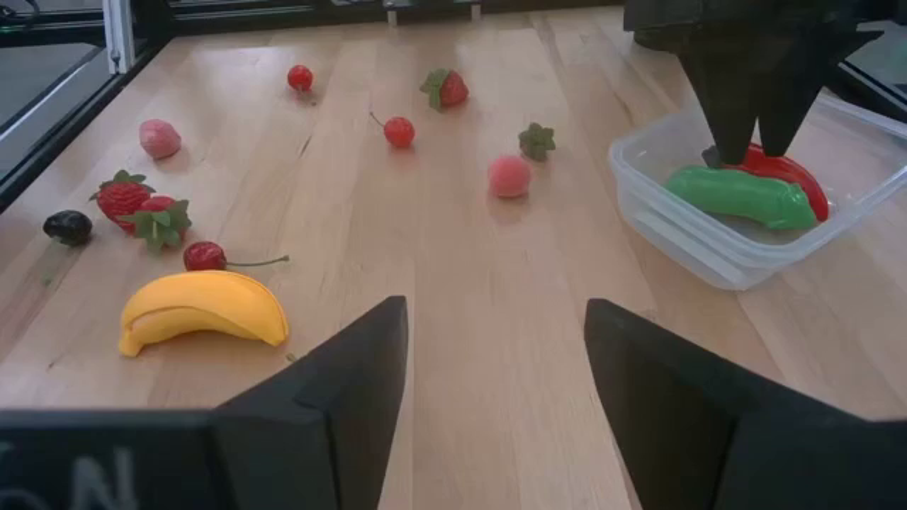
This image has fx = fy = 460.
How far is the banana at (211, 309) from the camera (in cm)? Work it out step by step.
Actual size ≈ 8.6 cm
Endpoints: (122, 317), (279, 304)
Size in pixels = √((279 - 122)² + (317 - 304)²) = 158 px
Depth = focal length × actual size / size in pixels = 460 × 8.6 / 158 = 25.0 cm
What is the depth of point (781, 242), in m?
0.290
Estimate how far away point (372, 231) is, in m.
0.321
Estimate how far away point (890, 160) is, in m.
0.337
